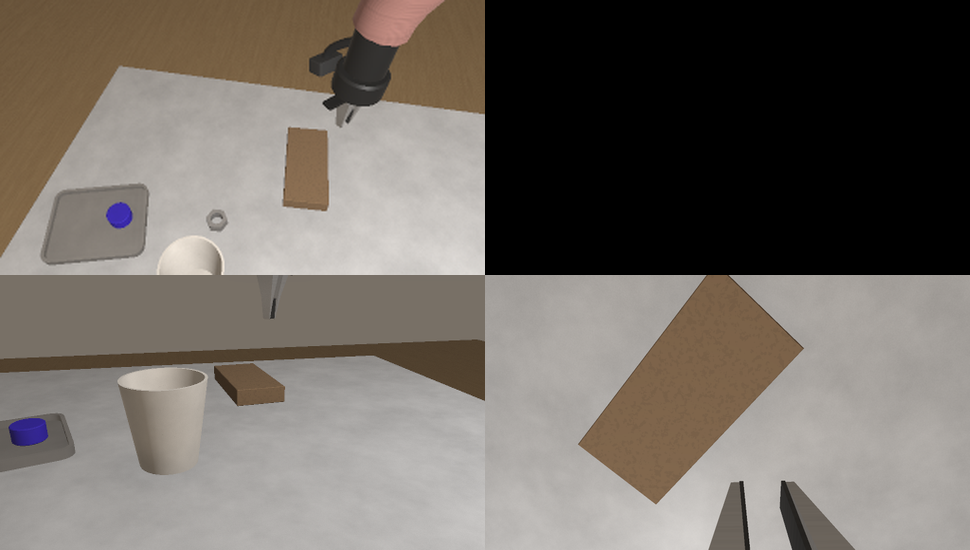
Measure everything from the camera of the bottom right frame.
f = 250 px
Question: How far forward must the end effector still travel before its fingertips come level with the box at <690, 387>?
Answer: ~9 cm

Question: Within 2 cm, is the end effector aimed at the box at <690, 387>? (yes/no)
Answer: no

